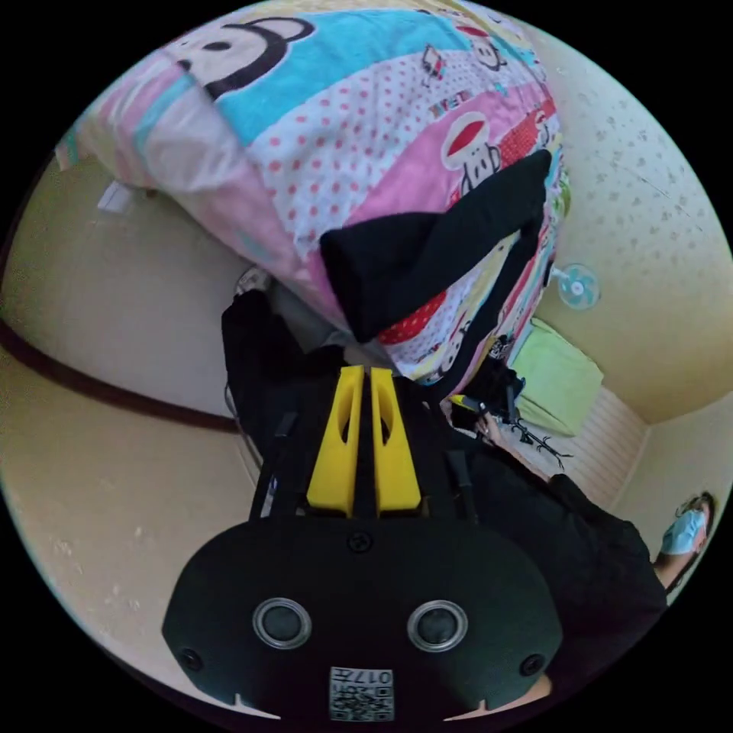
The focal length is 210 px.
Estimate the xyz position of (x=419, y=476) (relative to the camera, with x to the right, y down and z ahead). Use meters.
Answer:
(0.017, 0.035, 0.067)

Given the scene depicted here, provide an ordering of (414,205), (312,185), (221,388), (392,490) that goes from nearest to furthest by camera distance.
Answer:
1. (392,490)
2. (312,185)
3. (414,205)
4. (221,388)

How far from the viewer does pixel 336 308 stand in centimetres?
21.8

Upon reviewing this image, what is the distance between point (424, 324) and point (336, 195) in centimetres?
19.9

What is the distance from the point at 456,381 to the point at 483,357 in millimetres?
203

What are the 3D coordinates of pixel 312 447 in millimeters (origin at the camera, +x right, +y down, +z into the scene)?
(-22, 28, 77)

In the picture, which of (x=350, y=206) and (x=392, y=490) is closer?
(x=392, y=490)

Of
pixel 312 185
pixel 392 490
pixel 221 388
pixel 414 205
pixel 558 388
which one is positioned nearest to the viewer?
pixel 392 490

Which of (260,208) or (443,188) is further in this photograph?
(443,188)

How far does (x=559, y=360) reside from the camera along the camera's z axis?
151.8 cm

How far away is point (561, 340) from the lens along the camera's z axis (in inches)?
59.70

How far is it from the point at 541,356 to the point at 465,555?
2.226 meters

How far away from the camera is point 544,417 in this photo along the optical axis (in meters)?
1.579

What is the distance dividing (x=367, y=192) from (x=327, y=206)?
4.1 centimetres

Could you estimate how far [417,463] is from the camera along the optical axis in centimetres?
7.1

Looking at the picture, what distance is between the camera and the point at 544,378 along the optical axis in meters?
1.575

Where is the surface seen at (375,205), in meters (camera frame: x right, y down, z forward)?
(0.005, -0.147, 0.153)

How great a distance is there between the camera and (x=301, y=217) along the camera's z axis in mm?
126

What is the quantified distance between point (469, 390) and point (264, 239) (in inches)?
28.54

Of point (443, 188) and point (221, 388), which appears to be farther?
point (221, 388)

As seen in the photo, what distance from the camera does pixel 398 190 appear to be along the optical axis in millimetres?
156

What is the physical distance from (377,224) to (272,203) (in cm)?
8.5

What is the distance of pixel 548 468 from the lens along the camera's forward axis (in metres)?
1.547
